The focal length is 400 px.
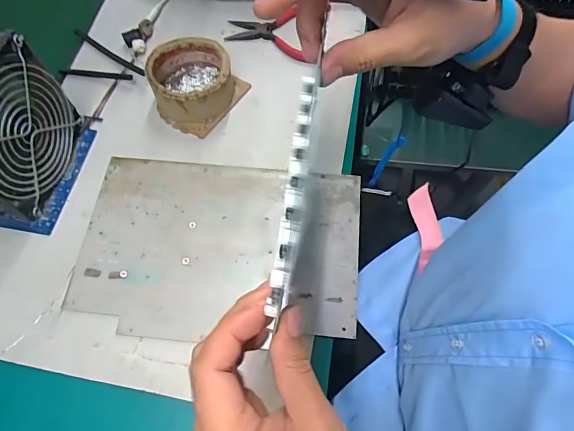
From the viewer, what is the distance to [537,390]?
0.261m

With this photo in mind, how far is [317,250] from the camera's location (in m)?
0.362

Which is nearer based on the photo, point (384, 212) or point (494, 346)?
point (494, 346)

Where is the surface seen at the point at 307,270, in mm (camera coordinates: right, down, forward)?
(18, 48, 355)

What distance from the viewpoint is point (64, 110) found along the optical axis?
388 millimetres

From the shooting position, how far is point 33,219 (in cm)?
37.8

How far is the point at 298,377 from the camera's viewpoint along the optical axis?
207 mm

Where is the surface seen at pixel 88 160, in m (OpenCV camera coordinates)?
(-0.202, -0.056, 0.408)

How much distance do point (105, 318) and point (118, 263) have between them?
4.9 cm

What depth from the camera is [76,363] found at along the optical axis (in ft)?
1.082

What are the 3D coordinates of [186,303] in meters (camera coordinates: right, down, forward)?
(-0.087, 0.076, 0.347)

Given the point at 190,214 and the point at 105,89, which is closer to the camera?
the point at 190,214

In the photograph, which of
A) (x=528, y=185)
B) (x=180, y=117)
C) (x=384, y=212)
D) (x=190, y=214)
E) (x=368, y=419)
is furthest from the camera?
(x=384, y=212)

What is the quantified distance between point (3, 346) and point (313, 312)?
25.7cm

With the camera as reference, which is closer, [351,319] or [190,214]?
[351,319]

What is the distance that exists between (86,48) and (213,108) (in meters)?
0.186

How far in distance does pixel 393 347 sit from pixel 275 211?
0.842 feet

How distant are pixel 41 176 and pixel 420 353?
39.6 centimetres

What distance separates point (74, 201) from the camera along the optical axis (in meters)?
0.391

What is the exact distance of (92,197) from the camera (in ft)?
1.292

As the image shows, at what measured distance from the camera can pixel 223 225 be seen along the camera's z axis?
37.7 cm

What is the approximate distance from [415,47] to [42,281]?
353mm

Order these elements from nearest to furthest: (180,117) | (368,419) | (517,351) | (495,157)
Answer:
(517,351) < (180,117) < (368,419) < (495,157)
